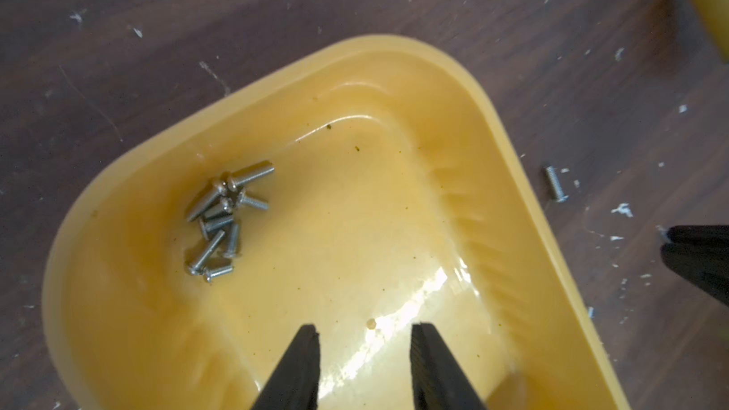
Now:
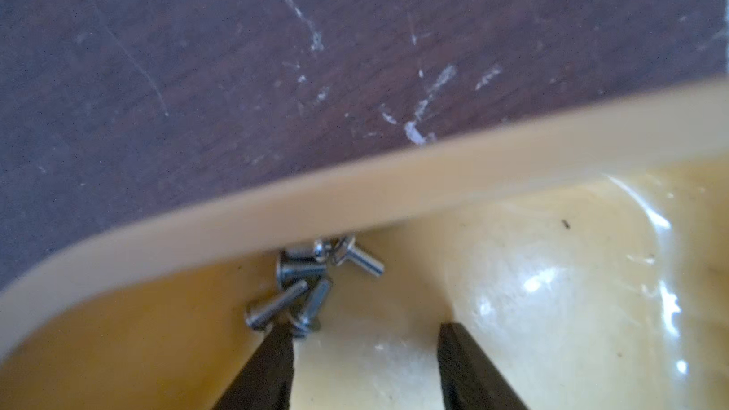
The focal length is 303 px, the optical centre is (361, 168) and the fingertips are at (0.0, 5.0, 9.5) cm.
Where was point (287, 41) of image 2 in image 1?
[208, 92]
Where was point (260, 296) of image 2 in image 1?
[198, 251]
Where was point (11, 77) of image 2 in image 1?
out of view
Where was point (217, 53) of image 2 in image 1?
[160, 100]
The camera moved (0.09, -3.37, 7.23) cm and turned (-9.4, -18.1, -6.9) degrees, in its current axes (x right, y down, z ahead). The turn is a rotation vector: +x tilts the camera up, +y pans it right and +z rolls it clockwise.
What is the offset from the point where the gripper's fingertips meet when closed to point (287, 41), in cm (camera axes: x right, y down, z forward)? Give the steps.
Match in image 1: (208, 92)
Lens distortion: small
With the camera's turn undone = (208, 92) rotated by (9.4, 18.1, 6.9) degrees = (322, 35)
Shift in x = 322 - 287 = 35 px
Pixels from centre = 322 - 361 = -39 px
Depth = (focal length · move right - pixels from centre · move ahead) / shift = (303 · 0.09 - (-39) · 7.23) / 35 = (27.27 - (-281.97)) / 35 = 309.24 / 35 = 8.8 cm
Right of the camera ≈ -2.2 cm
Down from the camera ≈ -3.5 cm
Offset = (right, down, depth) - fingertips = (-2.2, -3.5, 8.8) - (0.0, 5.0, 9.5) = (-2.2, -8.5, -0.7) cm
Between the fingers? no
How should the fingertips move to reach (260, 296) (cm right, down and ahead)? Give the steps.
Match in image 1: (198, 251)
Lens distortion: small
With the camera's turn undone = (198, 251) rotated by (9.4, 18.1, 6.9) degrees = (304, 181)
Shift in y = 181 - 296 = -115 px
Pixels from centre = 181 - 168 = 13 px
Depth = (focal length · move down - pixels from centre · move ahead) / shift = (303 · (-3.37) - 13 · 7.23) / (-115) = (-1021.11 - 93.99) / (-115) = -1115.1 / (-115) = 9.7 cm
Right of the camera ≈ -3.2 cm
Down from the camera ≈ 3.8 cm
Offset = (right, down, depth) - fingertips = (-3.2, 3.8, 9.7) - (0.0, 5.0, 9.5) = (-3.2, -1.2, 0.2) cm
Between the fingers? maybe
